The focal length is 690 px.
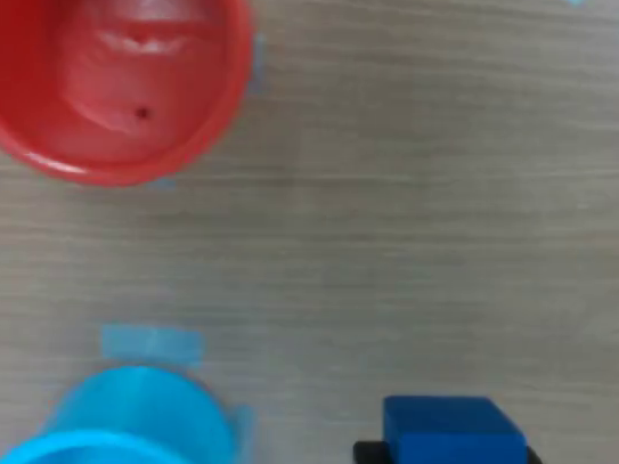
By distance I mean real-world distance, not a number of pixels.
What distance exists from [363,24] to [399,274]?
4.17 inches

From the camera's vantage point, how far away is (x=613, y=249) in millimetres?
305

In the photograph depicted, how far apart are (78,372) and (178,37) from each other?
0.15 m

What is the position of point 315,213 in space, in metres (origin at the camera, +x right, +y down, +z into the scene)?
(0.002, -0.008, 0.299)

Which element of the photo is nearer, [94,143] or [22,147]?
[22,147]

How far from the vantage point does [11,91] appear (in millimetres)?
234

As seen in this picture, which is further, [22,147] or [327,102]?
[327,102]

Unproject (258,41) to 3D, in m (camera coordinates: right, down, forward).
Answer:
(-0.021, -0.076, 0.281)

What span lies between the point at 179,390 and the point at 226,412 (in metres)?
0.03

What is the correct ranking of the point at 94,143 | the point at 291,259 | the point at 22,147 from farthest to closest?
the point at 291,259 > the point at 94,143 > the point at 22,147

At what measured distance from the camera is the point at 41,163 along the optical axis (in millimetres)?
218

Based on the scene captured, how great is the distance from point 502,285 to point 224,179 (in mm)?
130

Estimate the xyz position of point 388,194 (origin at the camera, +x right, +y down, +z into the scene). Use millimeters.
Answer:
(33, -16, 297)

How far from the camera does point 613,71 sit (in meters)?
0.29

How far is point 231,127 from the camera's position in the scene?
289 millimetres

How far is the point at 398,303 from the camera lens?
0.31 m

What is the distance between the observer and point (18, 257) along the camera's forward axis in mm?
301

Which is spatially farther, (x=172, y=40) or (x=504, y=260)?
(x=504, y=260)

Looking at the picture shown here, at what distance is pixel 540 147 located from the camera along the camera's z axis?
29.4 centimetres

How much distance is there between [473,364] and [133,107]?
18.5 centimetres

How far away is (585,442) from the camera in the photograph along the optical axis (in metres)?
0.33

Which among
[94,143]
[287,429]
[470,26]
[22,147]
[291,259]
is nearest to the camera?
[22,147]

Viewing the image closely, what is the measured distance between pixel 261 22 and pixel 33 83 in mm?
89
